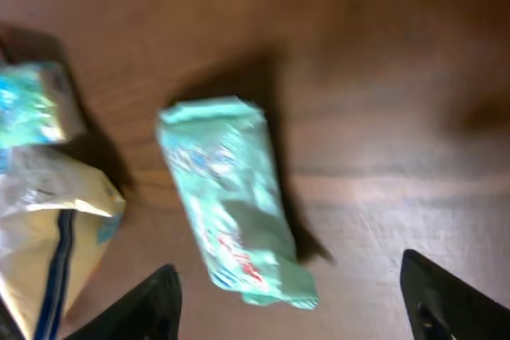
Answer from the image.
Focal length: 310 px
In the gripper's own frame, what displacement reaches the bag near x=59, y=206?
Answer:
14.6 centimeters to the left; 3.4 centimeters down; 9.9 centimeters forward
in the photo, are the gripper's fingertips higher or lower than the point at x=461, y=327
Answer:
higher
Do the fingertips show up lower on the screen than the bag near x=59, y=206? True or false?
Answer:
true
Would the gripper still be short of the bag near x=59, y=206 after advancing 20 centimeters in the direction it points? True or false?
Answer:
false
